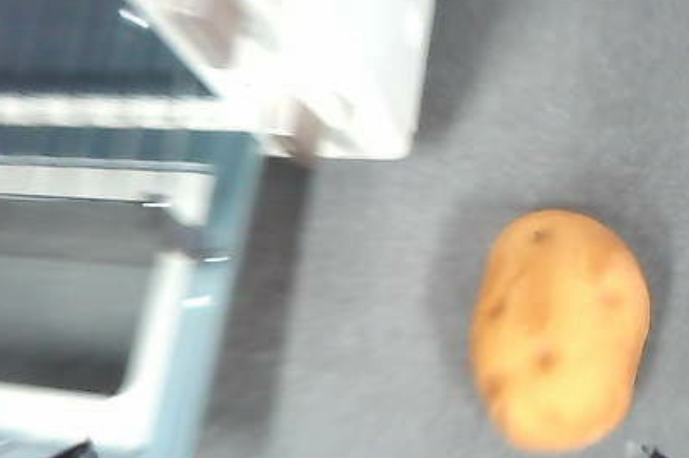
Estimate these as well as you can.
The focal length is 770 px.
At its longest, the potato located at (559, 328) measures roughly 0.091 m.
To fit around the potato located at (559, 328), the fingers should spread 0.062 m.
